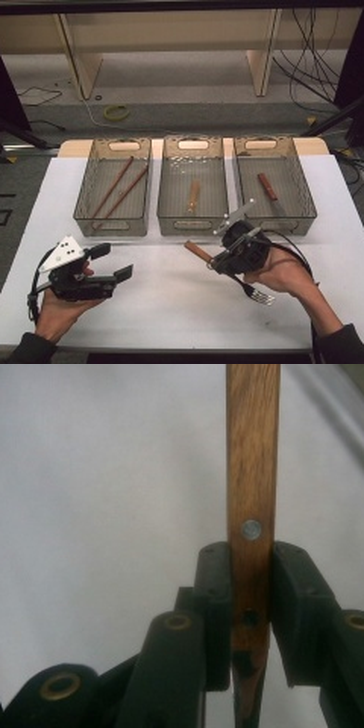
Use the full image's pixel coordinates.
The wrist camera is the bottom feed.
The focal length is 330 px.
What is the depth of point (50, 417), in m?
0.20
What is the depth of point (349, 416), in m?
0.17
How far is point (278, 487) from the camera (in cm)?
17.2
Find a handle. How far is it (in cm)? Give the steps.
Position in the image: (252, 478)
Opposite edges: (229, 545), (272, 545)
Size in pixels = 272 - 229 = 43 px
Physical size ~ 1.1 cm
Depth = focal length * physical size / size in pixels = 330 * 1.1 / 43 = 8.4 cm
